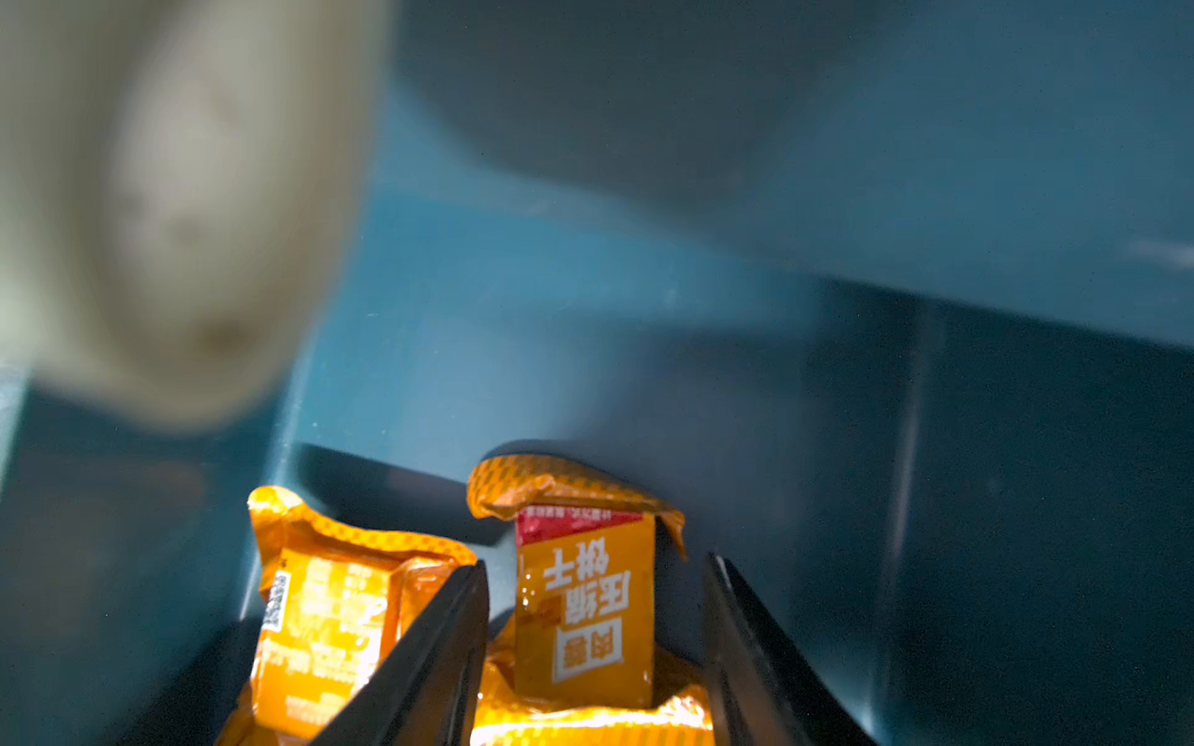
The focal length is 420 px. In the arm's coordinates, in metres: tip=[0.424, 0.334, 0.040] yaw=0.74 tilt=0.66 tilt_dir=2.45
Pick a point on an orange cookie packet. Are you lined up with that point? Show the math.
Orange cookie packet: pixel (584, 613)
Spot straight below the gripper: (591, 597)
Error right in the image ~ -0.002 m
Error up in the image ~ -0.004 m
Image right, in the arm's axes = (cos(yaw), sin(yaw)) = (cos(0.74), sin(0.74)) = (0.738, 0.674)
Image up, in the arm's axes = (-sin(yaw), cos(yaw)) = (-0.674, 0.738)
Move = error right * image right + error up * image up = -0.002 * (0.738, 0.674) + (-0.004) * (-0.674, 0.738) = (0.001, -0.004) m
Goal = tip + move = (0.424, 0.334) + (0.001, -0.004) = (0.425, 0.330) m
Length of the move = sqrt(0.001**2 + (-0.004)**2) = 0.004 m
Lined up (within 0.02 m)? 0.004 < 0.02, so yes
